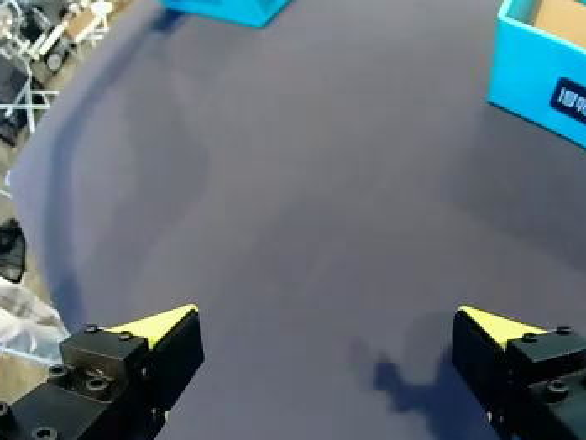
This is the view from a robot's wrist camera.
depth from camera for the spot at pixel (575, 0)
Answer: It's roughly 13.8 in from the lens.
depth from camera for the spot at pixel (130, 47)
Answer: It's roughly 28.8 in from the lens.
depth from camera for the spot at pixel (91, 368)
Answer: It's roughly 2.8 in from the lens.
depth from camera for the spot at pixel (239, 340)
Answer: It's roughly 15.9 in from the lens.
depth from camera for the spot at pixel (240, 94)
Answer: It's roughly 20.7 in from the lens.
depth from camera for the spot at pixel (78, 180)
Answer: It's roughly 24.8 in from the lens.
